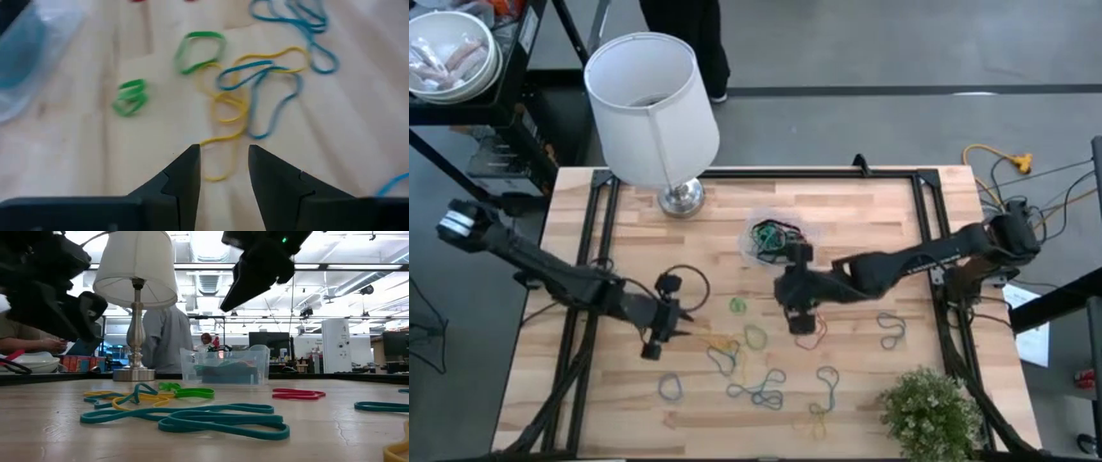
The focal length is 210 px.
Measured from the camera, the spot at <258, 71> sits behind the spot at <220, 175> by 4.4 centimeters.
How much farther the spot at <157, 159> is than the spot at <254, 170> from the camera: 9.0 centimeters.
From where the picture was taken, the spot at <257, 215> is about 15.8 centimeters away.
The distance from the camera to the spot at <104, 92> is 22.4 centimeters.
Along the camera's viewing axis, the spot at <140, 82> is 22.2 centimeters out.
